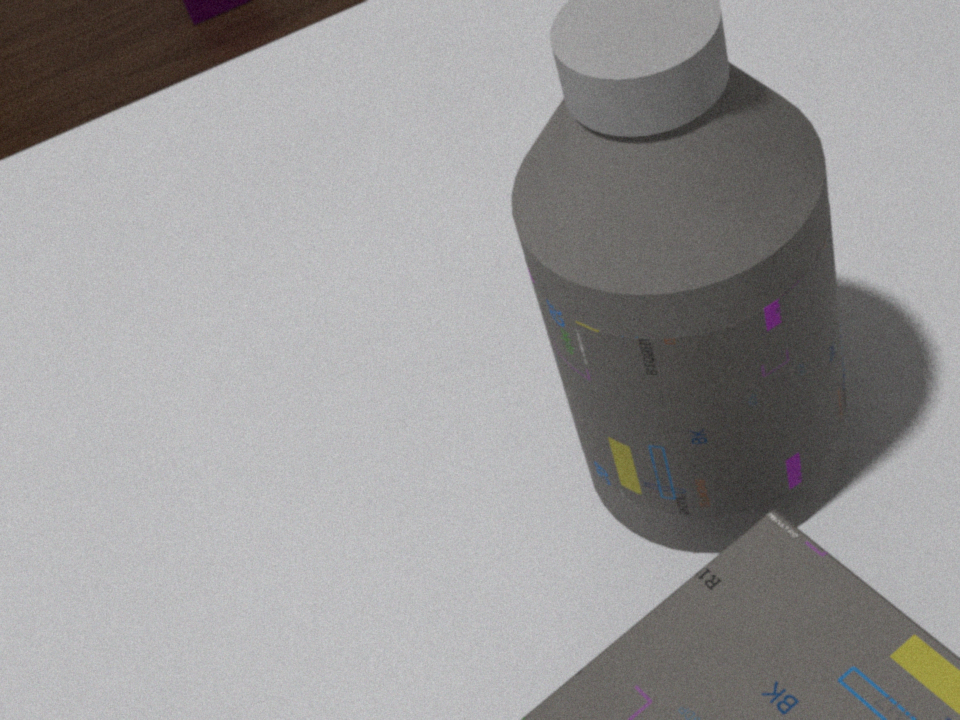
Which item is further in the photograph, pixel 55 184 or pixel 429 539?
pixel 55 184

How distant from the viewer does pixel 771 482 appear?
1.073 ft

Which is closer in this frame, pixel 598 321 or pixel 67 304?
pixel 598 321

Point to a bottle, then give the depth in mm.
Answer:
(685, 276), 279 mm

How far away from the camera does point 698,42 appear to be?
265 millimetres

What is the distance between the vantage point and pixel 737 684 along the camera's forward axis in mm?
291

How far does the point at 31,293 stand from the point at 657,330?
23.2cm

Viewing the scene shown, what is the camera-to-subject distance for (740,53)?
449 millimetres

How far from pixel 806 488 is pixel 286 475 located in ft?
0.42

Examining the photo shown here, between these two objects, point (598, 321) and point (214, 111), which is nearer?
point (598, 321)

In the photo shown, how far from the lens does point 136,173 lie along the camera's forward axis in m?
0.48

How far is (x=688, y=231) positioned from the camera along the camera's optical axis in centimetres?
27.8

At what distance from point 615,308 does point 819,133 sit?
0.518ft

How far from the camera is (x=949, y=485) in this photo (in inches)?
13.42

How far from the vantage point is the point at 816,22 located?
1.478 feet

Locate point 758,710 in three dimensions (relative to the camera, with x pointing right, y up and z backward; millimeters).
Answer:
(51, -64, -287)

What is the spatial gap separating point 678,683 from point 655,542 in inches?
2.28

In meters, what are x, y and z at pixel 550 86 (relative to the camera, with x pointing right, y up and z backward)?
(0.021, 0.080, -0.459)
